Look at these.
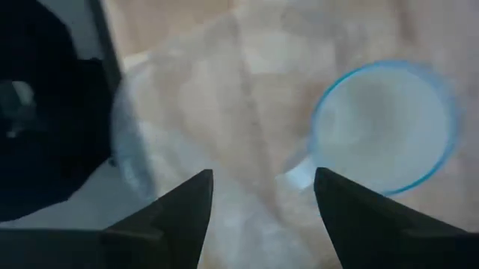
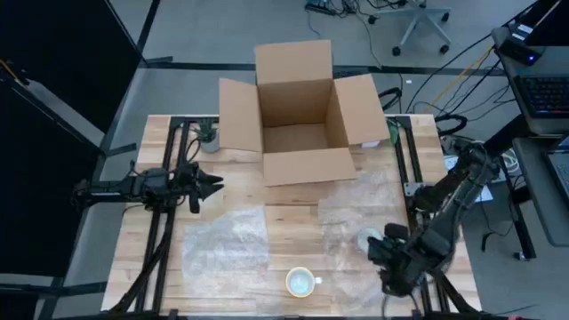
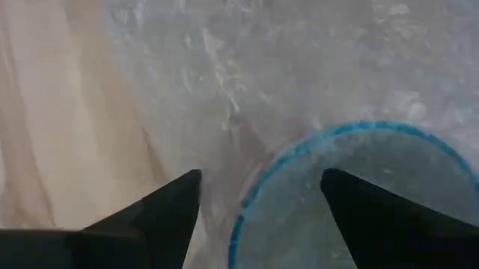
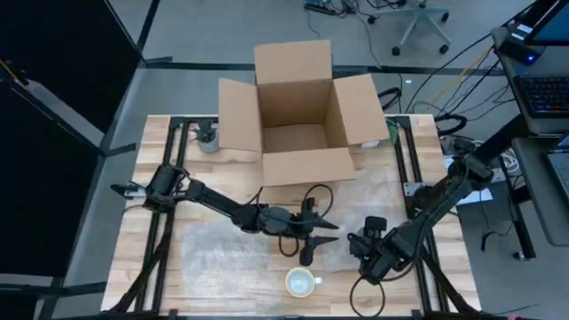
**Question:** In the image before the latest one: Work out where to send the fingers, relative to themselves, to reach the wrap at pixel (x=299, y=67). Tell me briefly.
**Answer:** It's 3.0 centimetres to the right, 4.1 centimetres up and 7.6 centimetres forward.

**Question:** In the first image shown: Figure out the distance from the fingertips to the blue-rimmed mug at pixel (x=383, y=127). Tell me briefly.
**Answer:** I'd put it at 18.8 centimetres.

